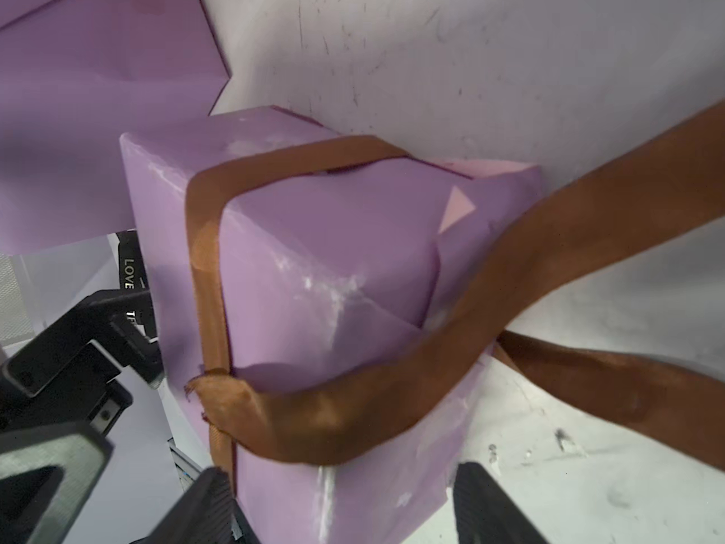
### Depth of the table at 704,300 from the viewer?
98 mm

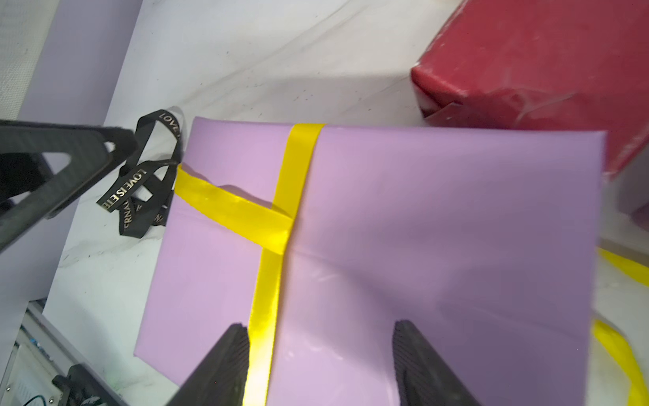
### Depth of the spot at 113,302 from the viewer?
411 mm

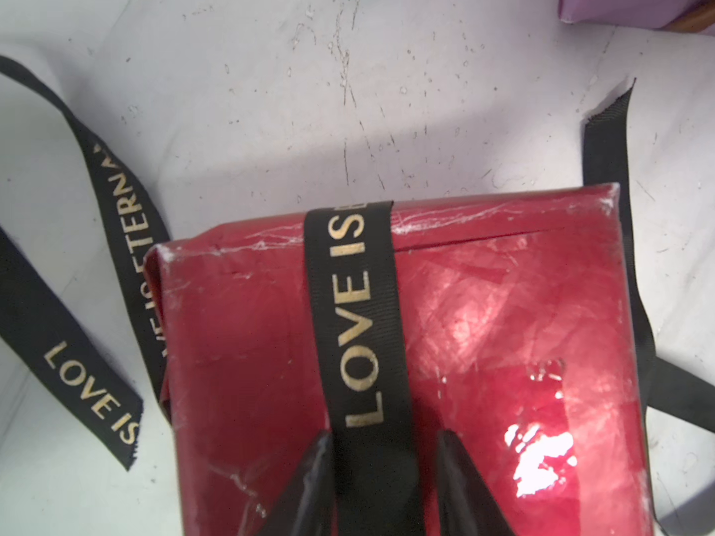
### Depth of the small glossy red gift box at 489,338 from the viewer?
90 mm

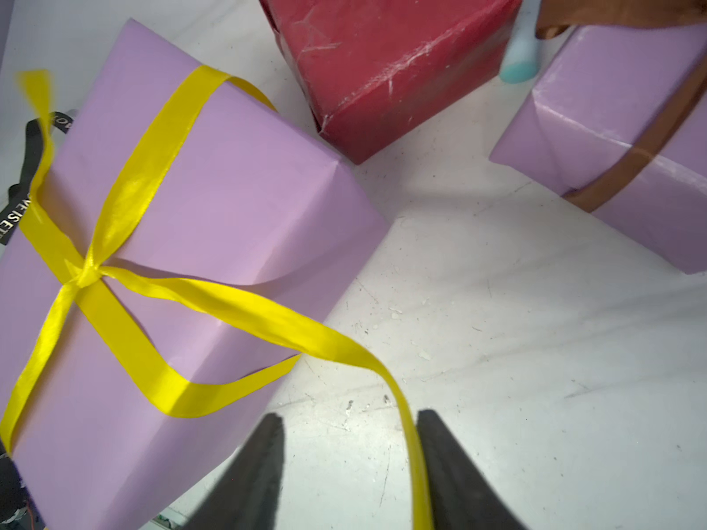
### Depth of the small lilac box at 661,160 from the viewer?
140 mm

